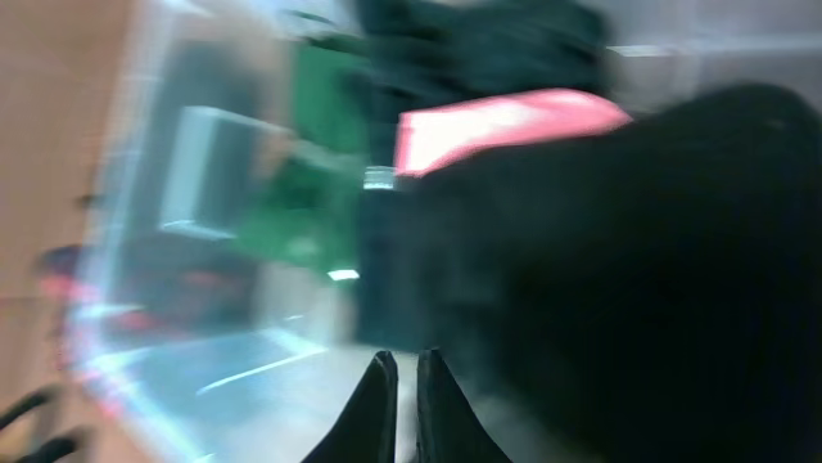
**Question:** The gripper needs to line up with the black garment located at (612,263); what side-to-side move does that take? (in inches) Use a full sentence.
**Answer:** The left-right offset of the black garment located at (612,263) with respect to the end effector is 3.1 in to the right.

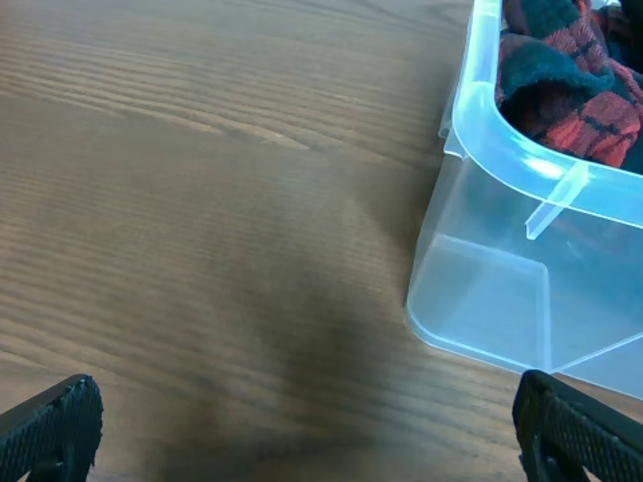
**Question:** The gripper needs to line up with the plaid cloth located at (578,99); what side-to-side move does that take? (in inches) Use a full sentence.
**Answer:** The left-right offset of the plaid cloth located at (578,99) with respect to the end effector is 3.9 in to the right.

